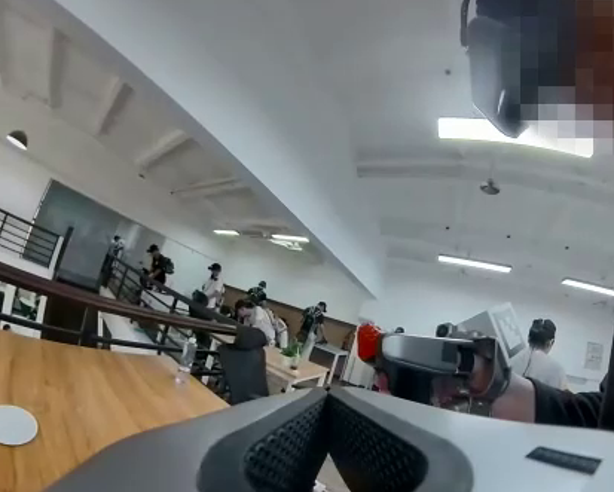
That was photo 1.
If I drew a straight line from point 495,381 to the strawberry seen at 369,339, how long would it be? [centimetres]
Taking depth into account, point 495,381 and the strawberry seen at 369,339 are 14.7 centimeters apart.
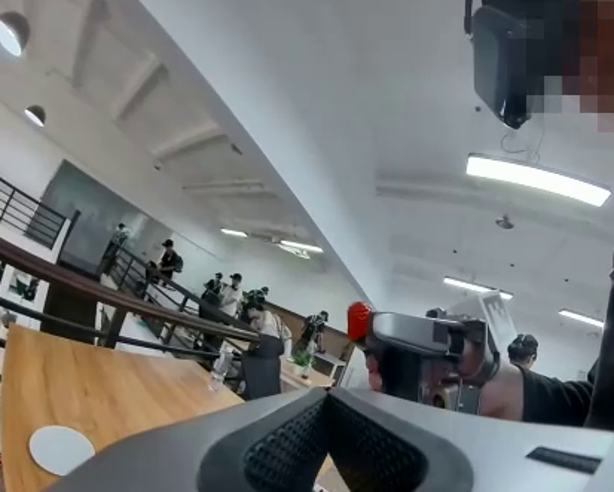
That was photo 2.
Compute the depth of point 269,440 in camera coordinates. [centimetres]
Point 269,440 appears at a camera distance of 6.0 centimeters.
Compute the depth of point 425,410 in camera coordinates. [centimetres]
From the viewpoint of this photo, point 425,410 is 6.5 centimeters away.
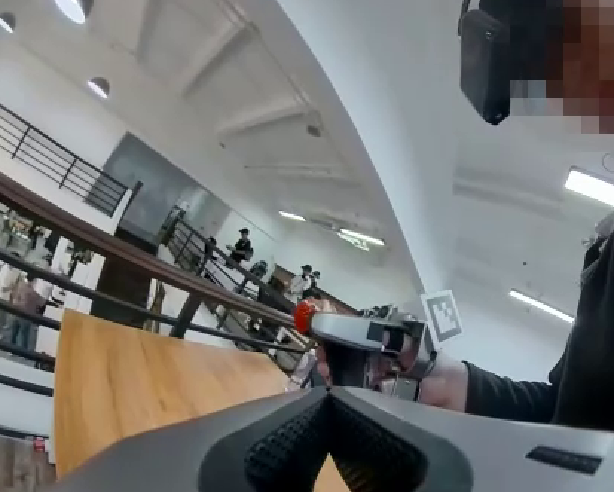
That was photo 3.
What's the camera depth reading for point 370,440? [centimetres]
From the viewpoint of this photo, point 370,440 is 6.4 centimeters away.
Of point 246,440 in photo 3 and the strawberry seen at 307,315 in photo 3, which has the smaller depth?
Of point 246,440 in photo 3 and the strawberry seen at 307,315 in photo 3, the shallower in depth is point 246,440 in photo 3.
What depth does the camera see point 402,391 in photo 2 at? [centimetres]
The z-distance from the camera to point 402,391 in photo 2 is 20.0 centimeters.
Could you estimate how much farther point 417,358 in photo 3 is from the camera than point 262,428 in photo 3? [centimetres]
Seen from the camera, point 417,358 in photo 3 lies further off than point 262,428 in photo 3 by about 15.6 centimeters.
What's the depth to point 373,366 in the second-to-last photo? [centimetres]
The camera depth at point 373,366 in the second-to-last photo is 21.6 centimeters.
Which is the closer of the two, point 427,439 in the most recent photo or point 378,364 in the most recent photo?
In the depth comparison of point 427,439 in the most recent photo and point 378,364 in the most recent photo, the closer one is point 427,439 in the most recent photo.
